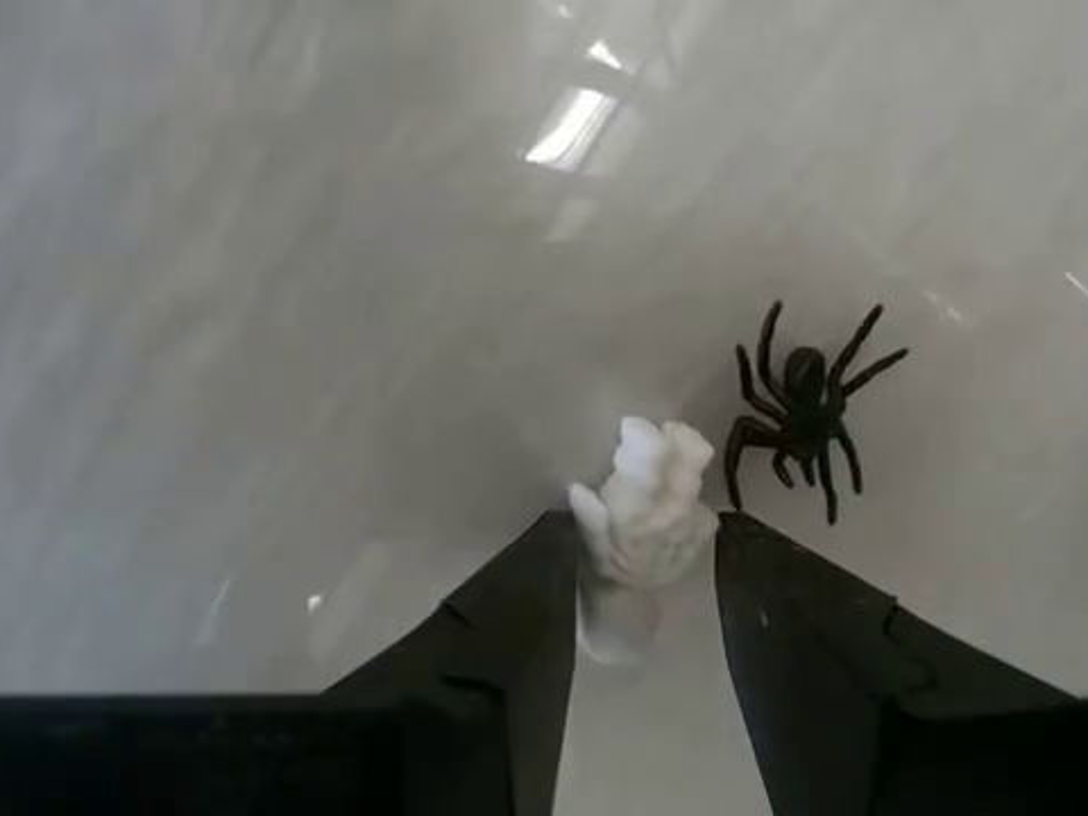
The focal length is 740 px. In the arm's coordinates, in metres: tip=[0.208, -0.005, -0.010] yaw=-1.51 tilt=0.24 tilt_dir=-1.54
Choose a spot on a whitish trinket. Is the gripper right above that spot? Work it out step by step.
Whitish trinket: pixel (642, 511)
Where the gripper would land: (647, 542)
Gap right in the image ~ -0.003 m
Gap up in the image ~ 0.009 m
Image right, in the arm's axes = (cos(yaw), sin(yaw)) = (cos(-1.51), sin(-1.51)) = (0.061, -0.998)
Image up, in the arm's axes = (-sin(yaw), cos(yaw)) = (0.998, 0.061)
Move = gap right * image right + gap up * image up = -0.003 * (0.061, -0.998) + 0.009 * (0.998, 0.061) = (0.009, 0.004) m
Target = tip + move = (0.208, -0.005) + (0.009, 0.004) = (0.217, -0.001) m
Length of the move = sqrt(0.009**2 + 0.004**2) = 0.010 m
Lined up (within 0.02 m)? 0.010 < 0.02, so yes
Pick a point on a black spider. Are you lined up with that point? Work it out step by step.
Black spider: pixel (808, 404)
Where the gripper would land: (647, 542)
Gap right in the image ~ 0.023 m
Gap up in the image ~ 0.020 m
Image right, in the arm's axes = (cos(yaw), sin(yaw)) = (cos(-1.51), sin(-1.51)) = (0.061, -0.998)
Image up, in the arm's axes = (-sin(yaw), cos(yaw)) = (0.998, 0.061)
Move = gap right * image right + gap up * image up = 0.023 * (0.061, -0.998) + 0.020 * (0.998, 0.061) = (0.021, -0.022) m
Target = tip + move = (0.208, -0.005) + (0.021, -0.022) = (0.229, -0.027) m
Length of the move = sqrt(0.021**2 + (-0.022)**2) = 0.030 m
Lined up (within 0.02 m)? 0.030 >= 0.02, so no
